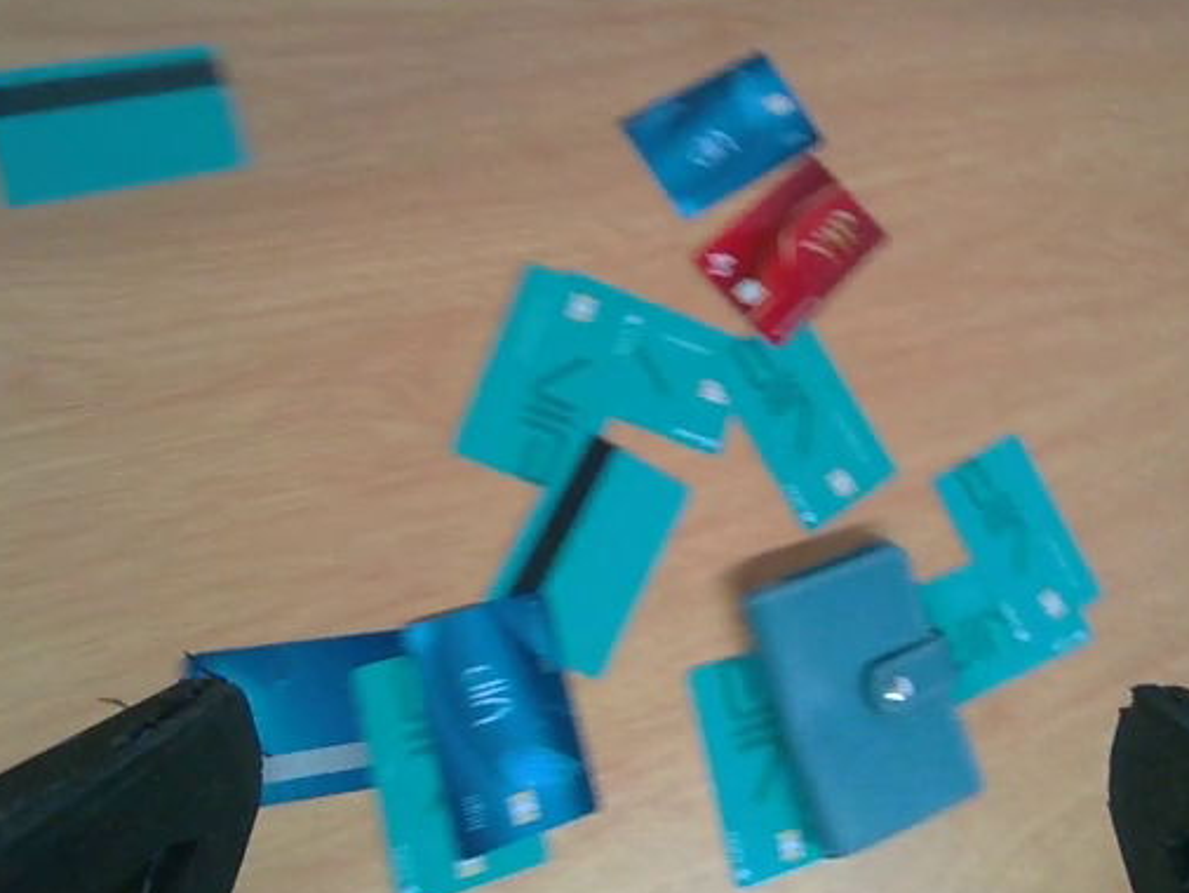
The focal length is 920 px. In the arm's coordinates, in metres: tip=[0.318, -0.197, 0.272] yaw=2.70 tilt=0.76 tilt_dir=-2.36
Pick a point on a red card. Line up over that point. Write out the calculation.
Red card: pixel (783, 257)
Going straight down, the gripper lands at: (466, 665)
Gap right in the picture ≈ 0.127 m
Gap up in the picture ≈ 0.177 m
Picture right, in the arm's axes = (cos(yaw), sin(yaw)) = (cos(2.70), sin(2.70)) = (-0.904, 0.427)
Picture up, in the arm's axes = (-sin(yaw), cos(yaw)) = (-0.427, -0.904)
Move = gap right × picture right + gap up × picture up = 0.127 × (-0.904, 0.427) + 0.177 × (-0.427, -0.904) = (-0.190, -0.106) m
Target = tip + move = (0.318, -0.197) + (-0.190, -0.106) = (0.128, -0.303) m
Length of the move = √((-0.190)² + (-0.106)²) = 0.218 m
Lined up to begin with (within 0.02 m)? 0.218 ≥ 0.02, so no
